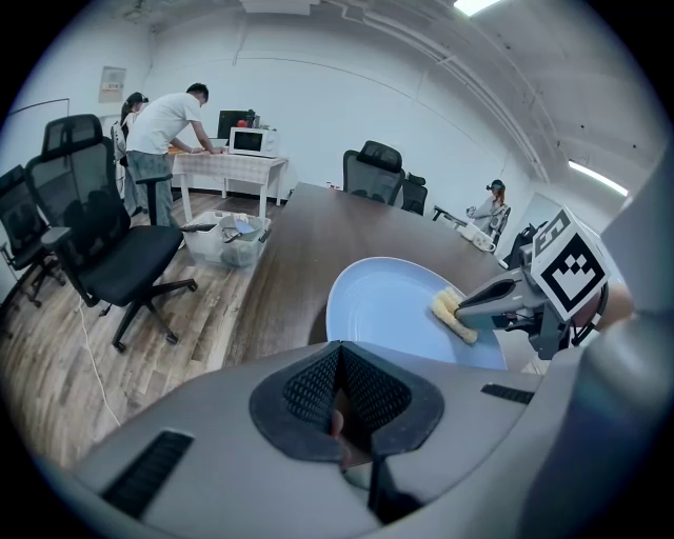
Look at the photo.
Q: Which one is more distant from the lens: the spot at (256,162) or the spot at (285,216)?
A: The spot at (256,162).
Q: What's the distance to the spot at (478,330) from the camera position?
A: About 183 mm.
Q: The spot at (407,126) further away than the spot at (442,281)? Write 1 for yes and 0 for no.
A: 1
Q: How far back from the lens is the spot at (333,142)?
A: About 1997 mm.
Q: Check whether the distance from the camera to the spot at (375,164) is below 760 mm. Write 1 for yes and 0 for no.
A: 0
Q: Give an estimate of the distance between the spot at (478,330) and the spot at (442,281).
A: About 99 mm.
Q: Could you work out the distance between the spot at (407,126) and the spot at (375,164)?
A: About 1781 mm.
